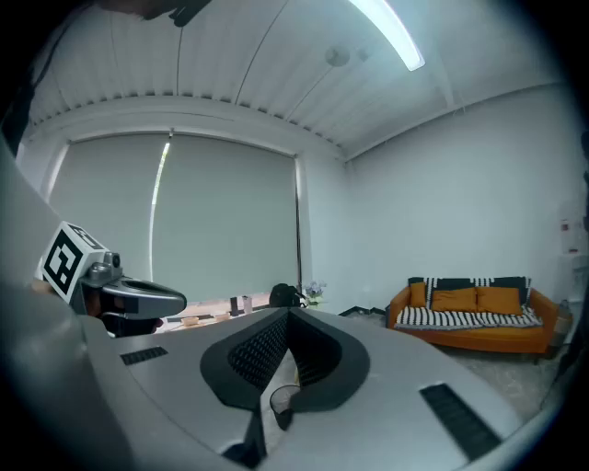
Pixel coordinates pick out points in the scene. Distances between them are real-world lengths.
Measure the straight-line distance from pixel [399, 164] to pixel [239, 166].
Answer: Approx. 2.20 m
Compared to pixel [396, 310], how much farther from the lens is pixel [239, 166]?
Answer: Approx. 0.38 m
Give me the direct distance from pixel [262, 302] to pixel [299, 159].
Answer: Approx. 2.07 m
Estimate the real-world distance between pixel [276, 276] and pixel [396, 310].
Answer: Approx. 1.41 m
Along the viewing direction, how far away is pixel [399, 164]?
Answer: Approx. 1.56 m
What's the range from the camera to pixel [262, 302]?
Answer: Approx. 1.65 m
Could you estimate how far pixel [276, 276] is from the camera?
Answer: Approx. 1.70 m
what depth is pixel [305, 186] at
Answer: Approx. 1.82 m
